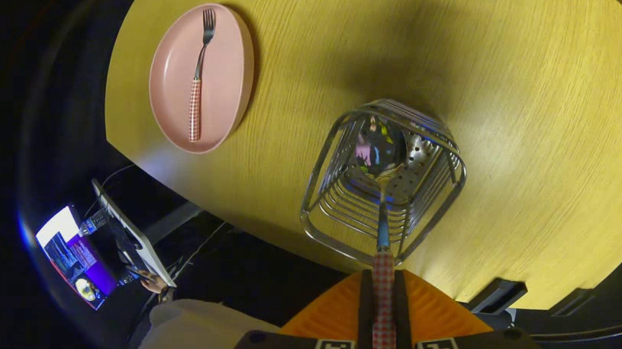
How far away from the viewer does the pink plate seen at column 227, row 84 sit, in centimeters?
Approximately 26.0 centimeters.
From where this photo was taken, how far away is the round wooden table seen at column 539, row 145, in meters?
0.144 meters, roughly.
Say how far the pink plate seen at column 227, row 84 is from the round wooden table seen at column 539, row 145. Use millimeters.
324 millimeters or so.
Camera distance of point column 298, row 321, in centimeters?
I'd estimate 9.0 centimeters.
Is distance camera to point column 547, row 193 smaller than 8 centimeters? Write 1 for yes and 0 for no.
0
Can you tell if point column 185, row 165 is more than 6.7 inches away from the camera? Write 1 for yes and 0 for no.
1
